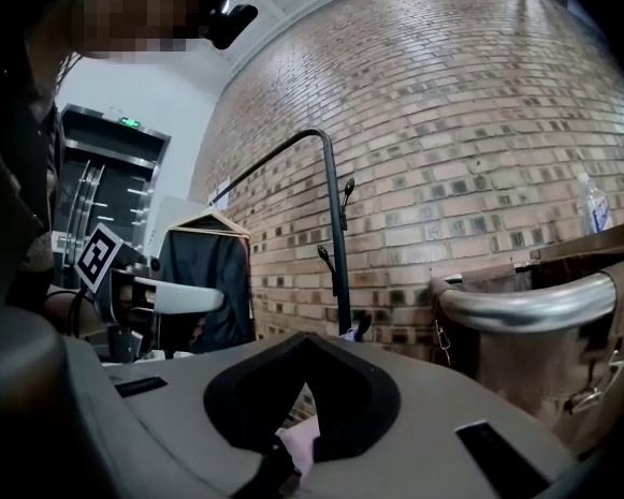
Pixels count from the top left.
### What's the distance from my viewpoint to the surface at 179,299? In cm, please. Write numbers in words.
Fourteen centimetres

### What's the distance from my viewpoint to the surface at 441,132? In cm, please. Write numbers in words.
Forty centimetres

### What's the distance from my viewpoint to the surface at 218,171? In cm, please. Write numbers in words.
One hundred forty centimetres

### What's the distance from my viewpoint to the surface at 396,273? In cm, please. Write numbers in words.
Forty-seven centimetres

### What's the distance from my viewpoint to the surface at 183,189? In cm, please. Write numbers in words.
Two hundred three centimetres

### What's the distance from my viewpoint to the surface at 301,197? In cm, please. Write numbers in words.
Seventy-three centimetres

